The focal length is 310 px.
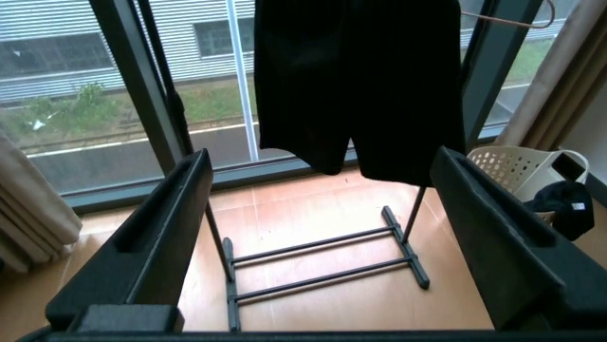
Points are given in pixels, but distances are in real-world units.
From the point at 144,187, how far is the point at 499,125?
1969 millimetres

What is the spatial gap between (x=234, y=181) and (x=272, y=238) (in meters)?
0.402

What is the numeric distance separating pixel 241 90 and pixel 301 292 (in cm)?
89.1

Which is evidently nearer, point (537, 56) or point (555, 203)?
point (555, 203)

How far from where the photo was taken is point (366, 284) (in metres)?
1.248

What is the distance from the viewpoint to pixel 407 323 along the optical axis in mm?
1135

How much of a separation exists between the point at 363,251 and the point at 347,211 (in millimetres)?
235

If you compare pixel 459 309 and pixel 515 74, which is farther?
pixel 515 74

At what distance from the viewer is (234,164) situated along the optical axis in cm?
167.5

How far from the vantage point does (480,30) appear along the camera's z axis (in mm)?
1380

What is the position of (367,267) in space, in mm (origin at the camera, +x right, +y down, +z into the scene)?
(271, 390, 1279)

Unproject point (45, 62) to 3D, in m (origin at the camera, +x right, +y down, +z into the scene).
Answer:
(-0.891, -0.385, 1.058)

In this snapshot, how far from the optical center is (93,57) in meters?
1.082

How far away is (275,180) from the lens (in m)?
1.694

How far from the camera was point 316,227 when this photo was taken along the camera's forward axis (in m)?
1.458

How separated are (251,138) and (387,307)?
3.231ft

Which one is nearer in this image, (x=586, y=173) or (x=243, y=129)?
(x=586, y=173)

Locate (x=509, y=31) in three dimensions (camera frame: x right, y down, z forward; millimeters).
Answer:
(867, -590, 1278)

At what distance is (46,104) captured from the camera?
116.2cm

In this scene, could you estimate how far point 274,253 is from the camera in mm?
1341

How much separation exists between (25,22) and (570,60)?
2003 millimetres
